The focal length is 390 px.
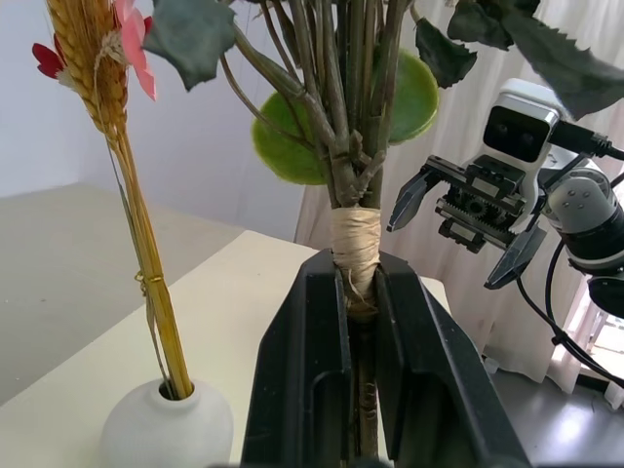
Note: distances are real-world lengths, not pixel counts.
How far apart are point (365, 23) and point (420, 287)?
5.5cm

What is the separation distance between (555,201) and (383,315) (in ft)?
1.00

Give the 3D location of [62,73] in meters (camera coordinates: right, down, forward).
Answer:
(-0.119, -0.078, 0.180)

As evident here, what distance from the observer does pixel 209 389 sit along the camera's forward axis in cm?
22.6

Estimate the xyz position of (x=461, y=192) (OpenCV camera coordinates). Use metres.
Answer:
(0.108, -0.031, 0.276)

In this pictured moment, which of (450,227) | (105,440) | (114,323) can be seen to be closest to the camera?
(105,440)

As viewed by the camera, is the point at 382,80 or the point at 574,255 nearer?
the point at 382,80

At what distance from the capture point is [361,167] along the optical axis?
82 mm

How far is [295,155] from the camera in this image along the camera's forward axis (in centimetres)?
9.5

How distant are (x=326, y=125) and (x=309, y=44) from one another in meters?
0.02

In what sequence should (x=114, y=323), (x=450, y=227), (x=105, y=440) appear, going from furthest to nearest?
(x=114, y=323)
(x=450, y=227)
(x=105, y=440)

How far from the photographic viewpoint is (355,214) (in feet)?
0.27

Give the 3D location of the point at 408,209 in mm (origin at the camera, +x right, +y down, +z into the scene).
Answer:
(74, -21, 296)

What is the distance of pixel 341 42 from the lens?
0.264 feet

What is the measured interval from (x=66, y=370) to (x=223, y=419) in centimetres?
18.0

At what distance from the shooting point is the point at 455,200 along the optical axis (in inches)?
11.08

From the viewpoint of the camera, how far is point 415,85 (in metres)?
0.10

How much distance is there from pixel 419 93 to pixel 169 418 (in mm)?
202

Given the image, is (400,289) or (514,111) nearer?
(400,289)

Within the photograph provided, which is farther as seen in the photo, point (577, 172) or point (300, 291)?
point (577, 172)

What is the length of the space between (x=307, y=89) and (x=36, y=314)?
0.41 m

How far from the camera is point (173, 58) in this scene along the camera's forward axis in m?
0.08

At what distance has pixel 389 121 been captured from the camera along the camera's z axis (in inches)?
3.21
